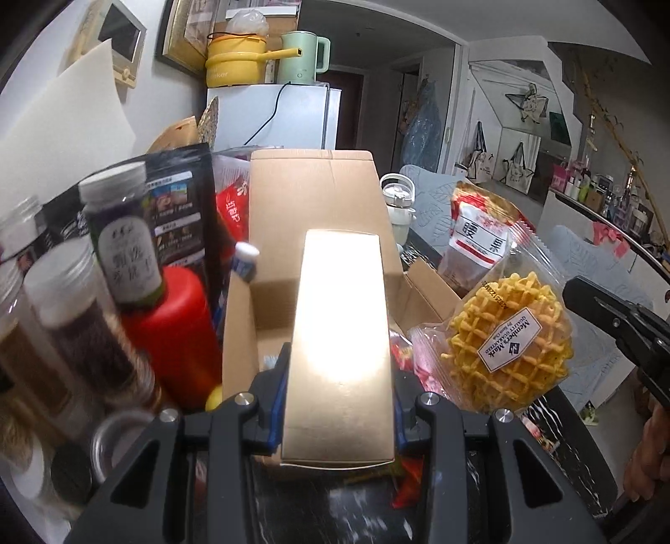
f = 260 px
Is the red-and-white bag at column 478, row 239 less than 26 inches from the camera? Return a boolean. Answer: True
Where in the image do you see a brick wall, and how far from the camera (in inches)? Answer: Not in this picture
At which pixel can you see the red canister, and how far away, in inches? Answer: column 172, row 335, 7.5 inches
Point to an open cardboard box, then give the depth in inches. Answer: column 239, row 335, 9.5 inches
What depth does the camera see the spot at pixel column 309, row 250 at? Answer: 4.4 inches
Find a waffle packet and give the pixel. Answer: column 511, row 339
